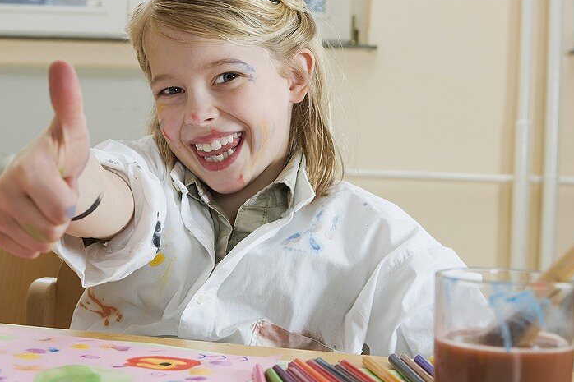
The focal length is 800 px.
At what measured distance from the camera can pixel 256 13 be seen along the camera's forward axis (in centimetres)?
101

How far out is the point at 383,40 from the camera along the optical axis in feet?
6.69

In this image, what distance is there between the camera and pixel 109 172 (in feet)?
2.63

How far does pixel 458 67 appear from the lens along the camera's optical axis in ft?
6.69

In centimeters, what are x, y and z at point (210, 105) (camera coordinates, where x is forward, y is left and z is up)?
(96, 9, 10)

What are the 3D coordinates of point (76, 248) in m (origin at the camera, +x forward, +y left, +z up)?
(0.79, 0.21, -0.06)

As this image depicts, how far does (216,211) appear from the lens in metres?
1.02

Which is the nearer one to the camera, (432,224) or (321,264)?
(321,264)

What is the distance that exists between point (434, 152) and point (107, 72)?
900mm

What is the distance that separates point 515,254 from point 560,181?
217 mm

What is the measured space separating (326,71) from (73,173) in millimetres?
685

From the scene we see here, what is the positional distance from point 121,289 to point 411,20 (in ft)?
4.34

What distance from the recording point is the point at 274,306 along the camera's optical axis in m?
0.93

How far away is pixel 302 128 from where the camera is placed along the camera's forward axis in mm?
1120

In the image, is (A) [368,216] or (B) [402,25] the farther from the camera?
(B) [402,25]

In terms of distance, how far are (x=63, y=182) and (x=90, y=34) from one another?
180 cm

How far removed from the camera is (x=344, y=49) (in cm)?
203

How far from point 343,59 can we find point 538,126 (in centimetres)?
52

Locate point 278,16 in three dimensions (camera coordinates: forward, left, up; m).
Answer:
(1.05, 0.01, 0.23)

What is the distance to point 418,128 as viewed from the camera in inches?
80.5

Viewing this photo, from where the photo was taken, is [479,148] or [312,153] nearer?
[312,153]
